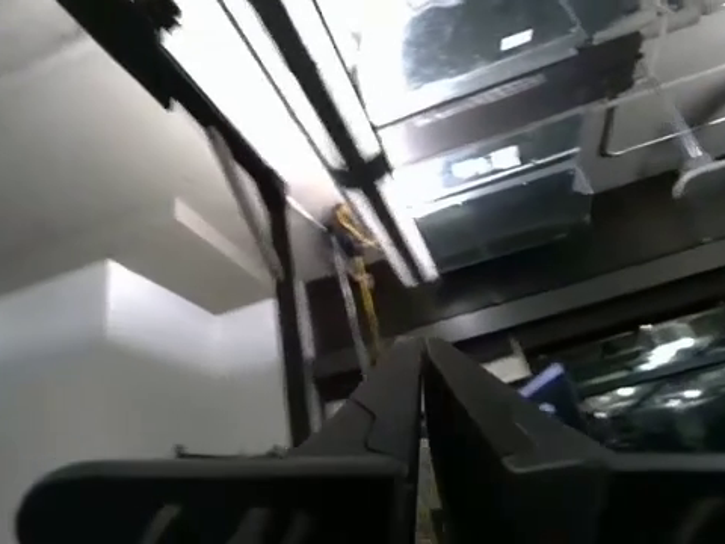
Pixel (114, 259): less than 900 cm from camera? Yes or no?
Yes.

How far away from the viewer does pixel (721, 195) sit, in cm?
Pixel (721, 195) lies at roughly 339.6 cm from the camera.

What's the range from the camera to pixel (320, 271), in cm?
The distance between the lens and pixel (320, 271) is 414.9 cm.

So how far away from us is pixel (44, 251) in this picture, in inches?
Seen from the camera, pixel (44, 251) lies at a depth of 136.9 in.

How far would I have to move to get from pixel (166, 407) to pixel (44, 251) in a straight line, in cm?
As the crow flies, pixel (166, 407) to pixel (44, 251) is 138.7 cm.

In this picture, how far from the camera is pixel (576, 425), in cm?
From where the picture was taken, pixel (576, 425) is about 127.7 cm away.

